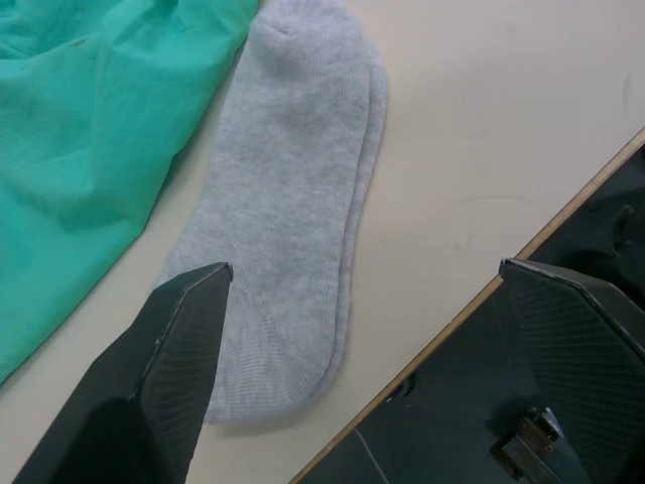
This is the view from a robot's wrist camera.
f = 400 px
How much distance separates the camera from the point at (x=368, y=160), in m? 0.165 metres.
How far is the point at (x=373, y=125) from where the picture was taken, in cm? 16.5 centimetres.
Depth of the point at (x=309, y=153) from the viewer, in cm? 17.9 centimetres.
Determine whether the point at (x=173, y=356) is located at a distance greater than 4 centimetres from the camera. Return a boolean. True
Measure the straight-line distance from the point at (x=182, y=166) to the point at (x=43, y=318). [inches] 5.4 inches.
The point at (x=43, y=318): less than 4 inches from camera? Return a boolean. False
